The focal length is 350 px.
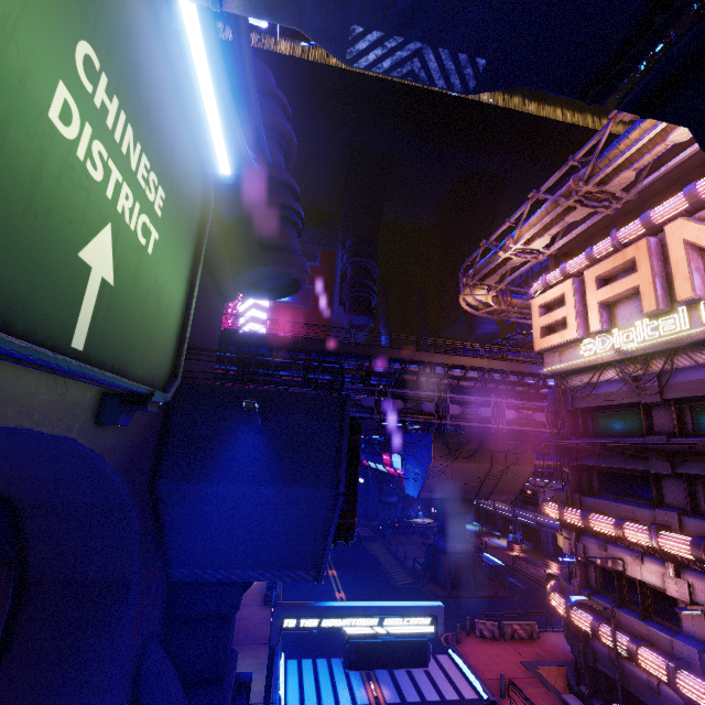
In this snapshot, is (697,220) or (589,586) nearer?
(697,220)

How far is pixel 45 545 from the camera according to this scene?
8359 millimetres

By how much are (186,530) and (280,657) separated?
50.9ft

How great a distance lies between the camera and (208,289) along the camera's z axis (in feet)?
41.2

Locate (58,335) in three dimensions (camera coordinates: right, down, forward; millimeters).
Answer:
(-3279, -191, 3938)

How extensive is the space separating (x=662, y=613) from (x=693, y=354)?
11.1 metres

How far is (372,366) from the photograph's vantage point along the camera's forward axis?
27453 mm

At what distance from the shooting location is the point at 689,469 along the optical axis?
14047 mm

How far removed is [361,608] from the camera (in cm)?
1072

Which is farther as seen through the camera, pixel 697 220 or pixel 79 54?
pixel 697 220

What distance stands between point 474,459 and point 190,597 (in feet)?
84.5

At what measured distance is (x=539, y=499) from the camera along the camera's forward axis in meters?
46.3

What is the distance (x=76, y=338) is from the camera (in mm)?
4258

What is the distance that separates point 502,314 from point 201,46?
98.0 ft

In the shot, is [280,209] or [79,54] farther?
[280,209]

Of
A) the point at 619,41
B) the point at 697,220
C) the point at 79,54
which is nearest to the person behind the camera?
the point at 619,41

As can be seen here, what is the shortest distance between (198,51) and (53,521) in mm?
10170

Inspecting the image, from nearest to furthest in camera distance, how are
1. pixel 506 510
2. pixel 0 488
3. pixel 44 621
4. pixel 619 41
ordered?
1. pixel 619 41
2. pixel 0 488
3. pixel 44 621
4. pixel 506 510

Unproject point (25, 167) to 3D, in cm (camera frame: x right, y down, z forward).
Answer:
(-300, -169, 324)

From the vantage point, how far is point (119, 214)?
491 centimetres

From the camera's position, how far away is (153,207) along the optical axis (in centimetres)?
596

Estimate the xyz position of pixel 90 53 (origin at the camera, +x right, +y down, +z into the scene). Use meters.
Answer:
(-2.93, -3.35, 3.95)

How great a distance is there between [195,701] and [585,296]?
928 inches
